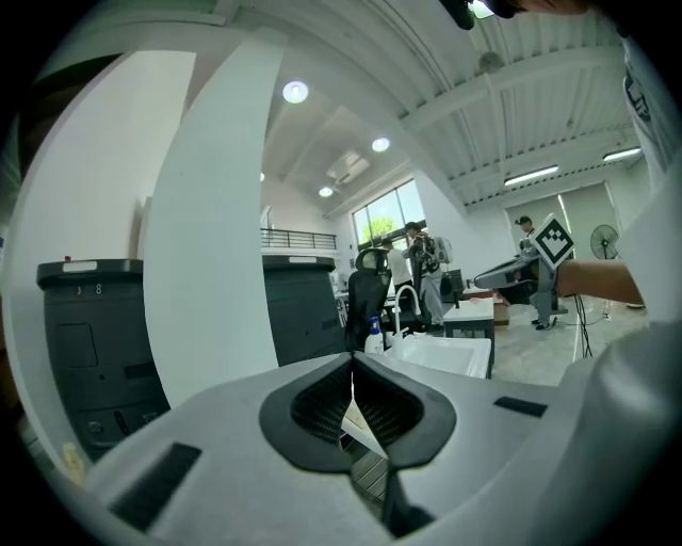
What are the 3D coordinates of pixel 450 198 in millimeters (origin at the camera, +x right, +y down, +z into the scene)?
(2353, -1663, 3045)

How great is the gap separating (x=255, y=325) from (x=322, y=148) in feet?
18.797

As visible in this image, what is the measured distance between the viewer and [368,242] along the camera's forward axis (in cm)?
655.1

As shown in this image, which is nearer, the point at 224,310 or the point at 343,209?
the point at 224,310

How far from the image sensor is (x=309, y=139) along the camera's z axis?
3.853m

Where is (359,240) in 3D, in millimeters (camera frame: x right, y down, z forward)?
(635, -1410, 6847)

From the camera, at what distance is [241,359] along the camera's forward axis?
0.235 m

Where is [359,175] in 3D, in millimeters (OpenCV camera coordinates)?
(574, -3825, 5724)

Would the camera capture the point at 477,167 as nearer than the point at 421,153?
No

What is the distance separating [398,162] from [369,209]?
2.174m

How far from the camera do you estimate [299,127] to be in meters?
3.475

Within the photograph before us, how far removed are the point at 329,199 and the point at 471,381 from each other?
7.812 meters

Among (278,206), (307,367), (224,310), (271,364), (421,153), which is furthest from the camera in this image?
(278,206)

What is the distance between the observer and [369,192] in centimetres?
591.8

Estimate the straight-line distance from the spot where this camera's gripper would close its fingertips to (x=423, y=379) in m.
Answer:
0.054

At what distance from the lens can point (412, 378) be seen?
0.223 ft

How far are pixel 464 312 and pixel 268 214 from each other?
256.35 inches

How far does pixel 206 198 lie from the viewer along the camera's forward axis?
22.5 cm

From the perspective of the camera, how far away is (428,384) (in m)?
0.061

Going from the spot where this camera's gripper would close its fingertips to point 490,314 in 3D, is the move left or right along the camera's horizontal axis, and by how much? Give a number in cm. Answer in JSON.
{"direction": "right", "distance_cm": 112.9}

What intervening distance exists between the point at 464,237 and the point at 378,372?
5.428m

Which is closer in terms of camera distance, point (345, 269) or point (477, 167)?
point (477, 167)

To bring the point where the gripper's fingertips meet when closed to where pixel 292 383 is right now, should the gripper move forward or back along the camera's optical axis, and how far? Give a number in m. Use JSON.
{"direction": "back", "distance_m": 0.044}

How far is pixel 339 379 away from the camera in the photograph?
0.282 feet

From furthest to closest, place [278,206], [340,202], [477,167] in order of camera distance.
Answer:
1. [340,202]
2. [278,206]
3. [477,167]

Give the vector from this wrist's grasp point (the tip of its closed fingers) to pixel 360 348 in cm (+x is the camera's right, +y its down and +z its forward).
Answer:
(10.9, 50.4, 101.7)

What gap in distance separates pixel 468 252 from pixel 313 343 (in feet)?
16.823
